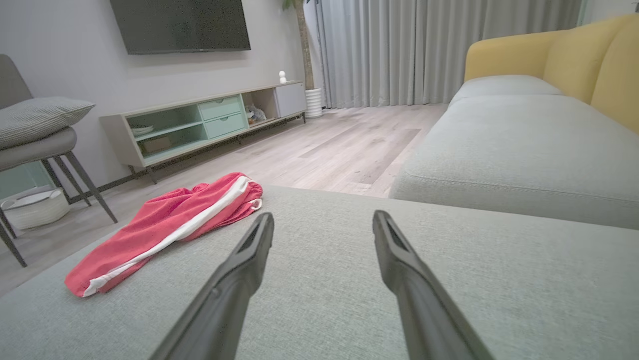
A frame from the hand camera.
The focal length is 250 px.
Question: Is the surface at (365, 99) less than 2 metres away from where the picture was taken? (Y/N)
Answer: N

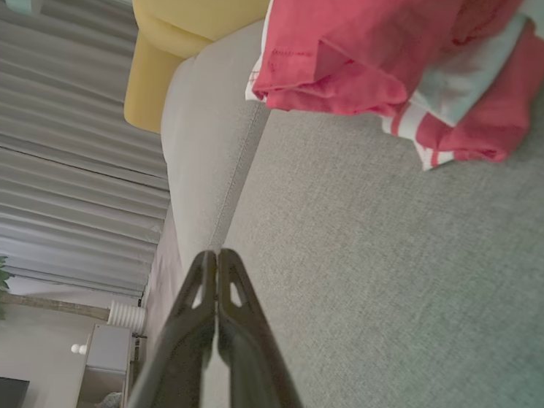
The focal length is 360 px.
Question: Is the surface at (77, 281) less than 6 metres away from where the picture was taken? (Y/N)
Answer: Y

